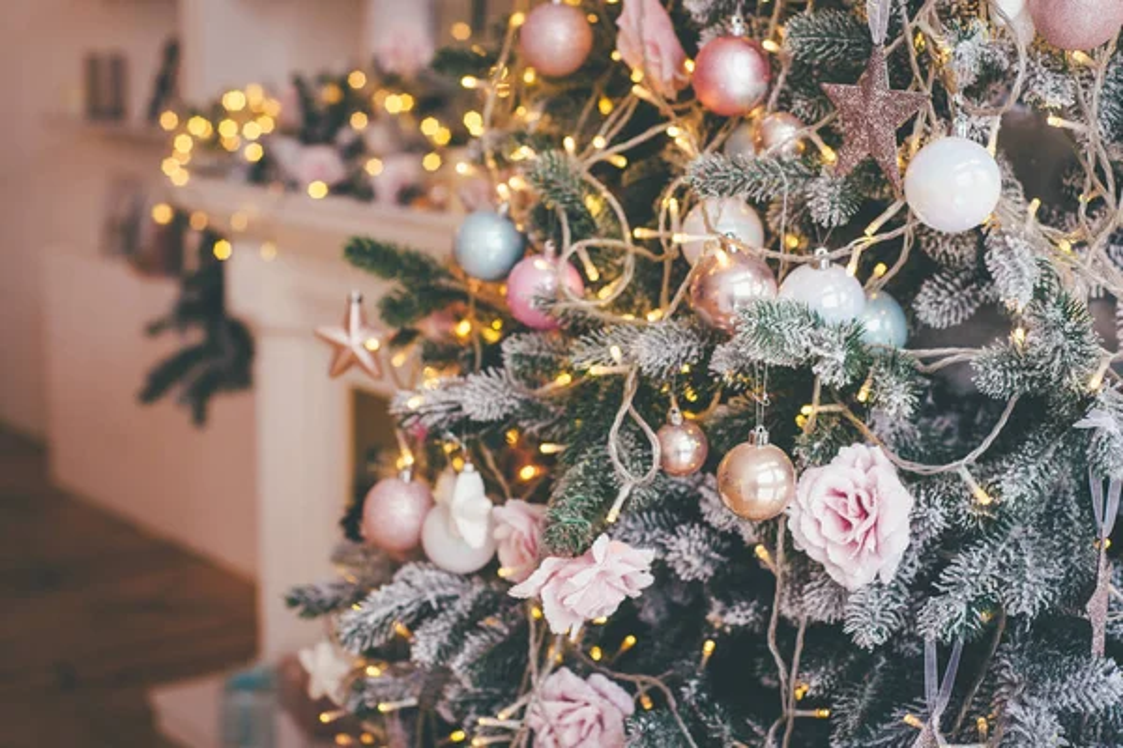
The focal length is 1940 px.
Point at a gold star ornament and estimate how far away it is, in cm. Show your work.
Position in the image: (873, 116)
Endpoints: (876, 45), (897, 189)
Size in pixels = √((897 - 876)² + (189 - 45)²) = 146 px
Actual size ≈ 11.2 cm
Distance = focal length · actual size / size in pixels = 1940 · 11.2 / 146 = 148.8 cm
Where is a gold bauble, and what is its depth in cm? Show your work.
Position in the image: (757, 481)
Endpoints: (717, 468), (794, 496)
Size in pixels = √((794 - 717)² + (496 - 468)²) = 82 px
Actual size ≈ 6.4 cm
Distance = focal length · actual size / size in pixels = 1940 · 6.4 / 82 = 151.4 cm
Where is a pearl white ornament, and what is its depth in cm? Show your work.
Position in the image: (953, 184)
Endpoints: (908, 201), (996, 169)
Size in pixels = √((996 - 908)² + (201 - 169)²) = 94 px
Actual size ≈ 7.0 cm
Distance = focal length · actual size / size in pixels = 1940 · 7.0 / 94 = 144.5 cm
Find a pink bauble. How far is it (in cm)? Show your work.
Position in the image: (730, 75)
Endpoints: (723, 115), (738, 36)
Size in pixels = √((738 - 723)² + (115 - 36)²) = 80 px
Actual size ≈ 6.7 cm
Distance = focal length · actual size / size in pixels = 1940 · 6.7 / 80 = 162.5 cm
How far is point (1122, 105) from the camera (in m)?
1.537
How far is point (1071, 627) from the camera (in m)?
1.567
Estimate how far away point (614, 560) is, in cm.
158.2
